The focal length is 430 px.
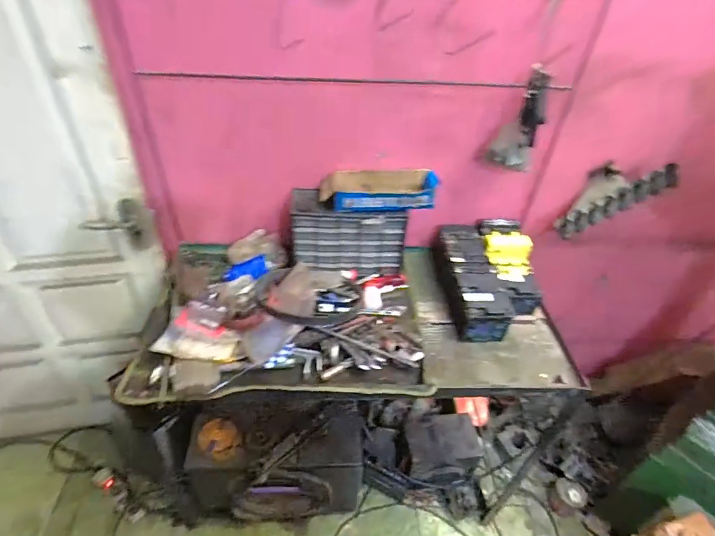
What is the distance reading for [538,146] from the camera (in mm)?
1064

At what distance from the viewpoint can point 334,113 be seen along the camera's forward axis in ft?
3.270

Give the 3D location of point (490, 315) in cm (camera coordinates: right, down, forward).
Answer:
(30.2, 10.9, 97.2)

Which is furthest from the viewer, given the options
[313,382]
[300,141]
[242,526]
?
[242,526]

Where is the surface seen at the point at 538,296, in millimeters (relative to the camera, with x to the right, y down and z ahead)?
(456, 72, 1080)

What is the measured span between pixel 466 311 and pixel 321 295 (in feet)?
1.110

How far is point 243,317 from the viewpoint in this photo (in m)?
0.957

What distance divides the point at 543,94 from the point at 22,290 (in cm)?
137.1

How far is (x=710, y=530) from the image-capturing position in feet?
3.302

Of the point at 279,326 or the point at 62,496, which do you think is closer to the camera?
the point at 279,326

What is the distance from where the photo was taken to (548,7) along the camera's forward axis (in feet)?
2.843

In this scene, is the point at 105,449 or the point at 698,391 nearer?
the point at 698,391

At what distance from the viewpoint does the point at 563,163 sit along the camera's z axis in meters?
1.507

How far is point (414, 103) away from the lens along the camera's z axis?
1007 millimetres

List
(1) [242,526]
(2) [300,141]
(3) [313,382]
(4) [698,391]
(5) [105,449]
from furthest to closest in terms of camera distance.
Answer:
(5) [105,449]
(1) [242,526]
(4) [698,391]
(2) [300,141]
(3) [313,382]

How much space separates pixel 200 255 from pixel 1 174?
0.461 metres

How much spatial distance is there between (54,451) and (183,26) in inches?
57.35

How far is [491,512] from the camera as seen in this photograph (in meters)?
1.421

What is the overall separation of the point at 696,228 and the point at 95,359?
1.938m

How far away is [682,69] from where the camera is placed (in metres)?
1.157

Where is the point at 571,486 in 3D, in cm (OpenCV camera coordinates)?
(72.1, 73.7, 144.2)

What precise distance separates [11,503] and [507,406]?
1.701 metres

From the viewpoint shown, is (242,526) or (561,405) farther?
(561,405)
